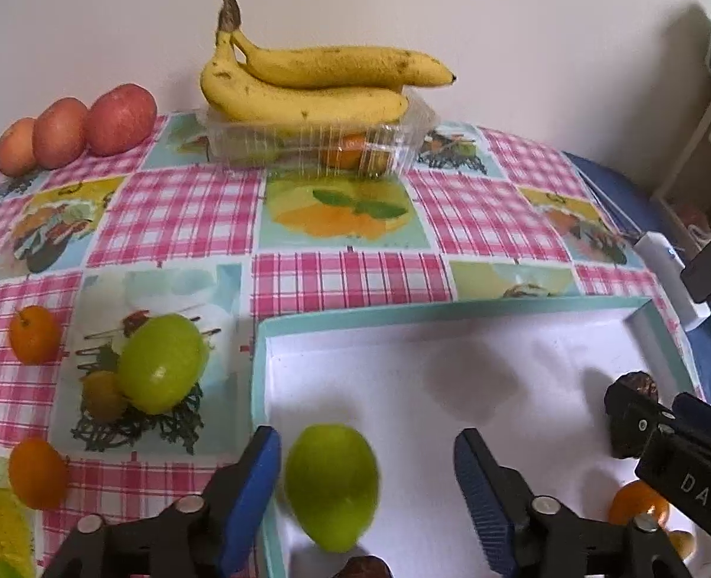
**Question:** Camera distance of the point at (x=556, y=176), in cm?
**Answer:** 37.3 cm

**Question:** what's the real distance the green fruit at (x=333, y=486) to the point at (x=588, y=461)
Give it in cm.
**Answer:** 15.6 cm

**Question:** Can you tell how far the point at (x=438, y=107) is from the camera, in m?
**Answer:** 0.396 m

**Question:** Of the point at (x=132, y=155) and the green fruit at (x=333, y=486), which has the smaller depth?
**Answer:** The green fruit at (x=333, y=486)

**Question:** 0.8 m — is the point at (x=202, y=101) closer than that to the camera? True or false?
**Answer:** True

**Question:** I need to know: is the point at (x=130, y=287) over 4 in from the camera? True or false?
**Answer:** True

